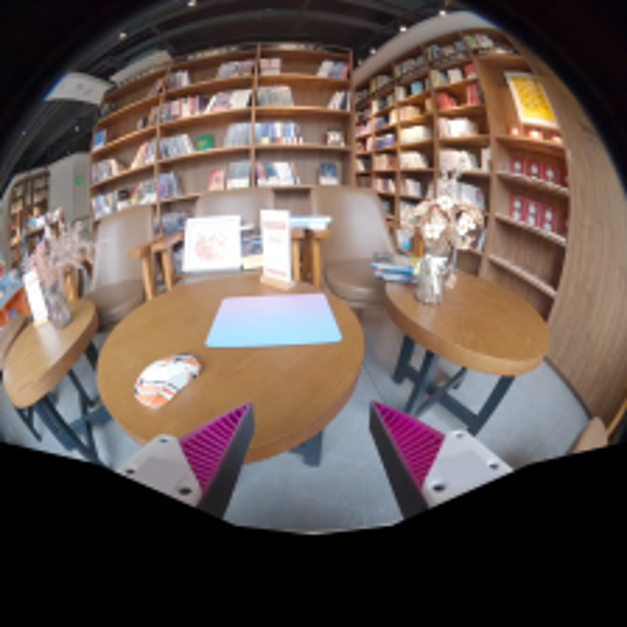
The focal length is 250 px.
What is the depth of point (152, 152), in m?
1.374
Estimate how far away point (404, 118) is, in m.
2.097
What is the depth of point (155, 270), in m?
1.013
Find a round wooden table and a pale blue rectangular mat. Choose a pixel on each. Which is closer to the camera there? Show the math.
Round wooden table: pixel (281, 379), depth ≈ 36.9 cm
Pale blue rectangular mat: pixel (275, 320), depth ≈ 51.7 cm
Depths: 36.9 < 51.7
Closer: round wooden table
